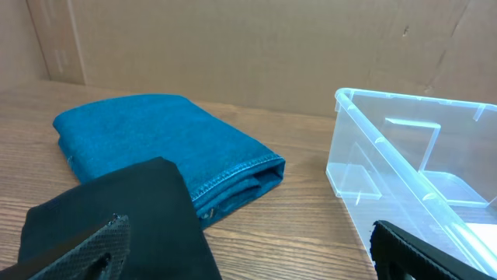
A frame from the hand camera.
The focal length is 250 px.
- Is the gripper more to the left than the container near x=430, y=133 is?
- yes
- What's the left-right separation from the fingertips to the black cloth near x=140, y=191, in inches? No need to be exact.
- 4 inches to the left
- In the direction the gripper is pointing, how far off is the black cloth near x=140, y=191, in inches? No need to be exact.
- 4 inches
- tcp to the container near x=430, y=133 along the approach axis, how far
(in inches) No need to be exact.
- 12 inches
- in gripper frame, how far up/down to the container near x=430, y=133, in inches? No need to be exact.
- 4 inches down
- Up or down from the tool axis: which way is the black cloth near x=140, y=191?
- down
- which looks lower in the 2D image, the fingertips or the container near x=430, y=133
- the fingertips
